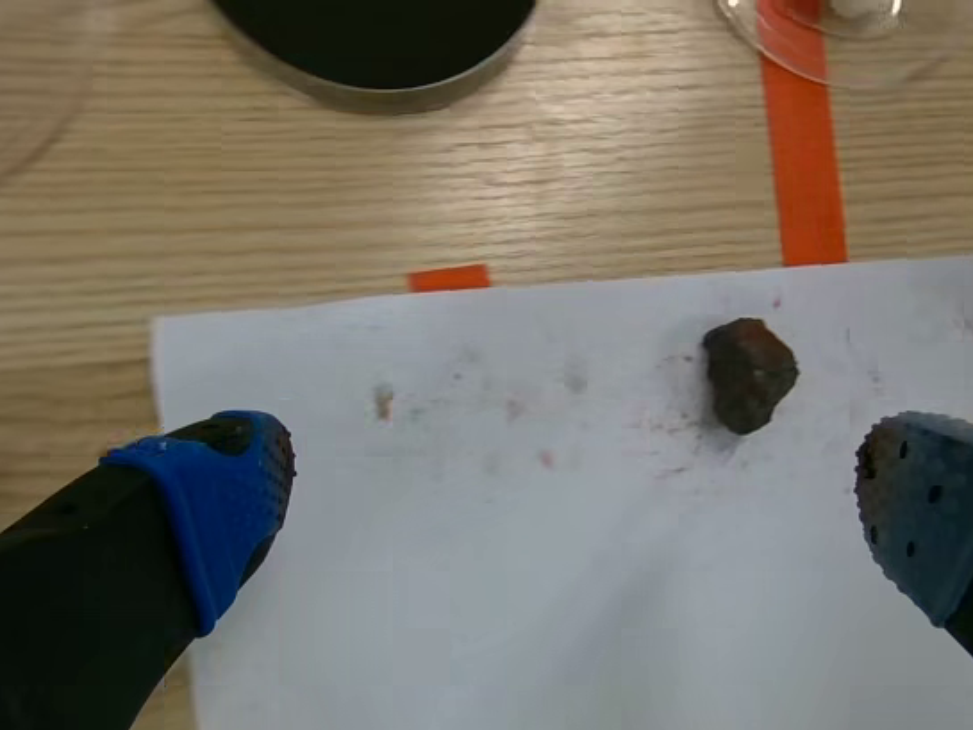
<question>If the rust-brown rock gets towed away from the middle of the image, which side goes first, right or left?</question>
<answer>right</answer>
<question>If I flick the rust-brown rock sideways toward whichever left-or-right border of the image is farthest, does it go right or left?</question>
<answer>left</answer>
